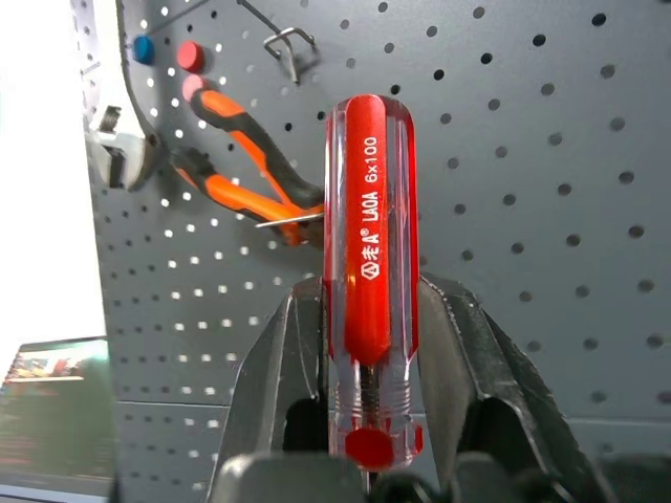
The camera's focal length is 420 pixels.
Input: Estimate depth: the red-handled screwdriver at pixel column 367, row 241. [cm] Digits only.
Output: 9.5
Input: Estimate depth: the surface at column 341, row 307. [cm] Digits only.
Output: 9.5
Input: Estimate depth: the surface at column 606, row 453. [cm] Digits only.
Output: 19.2
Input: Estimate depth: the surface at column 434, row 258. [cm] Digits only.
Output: 22.7
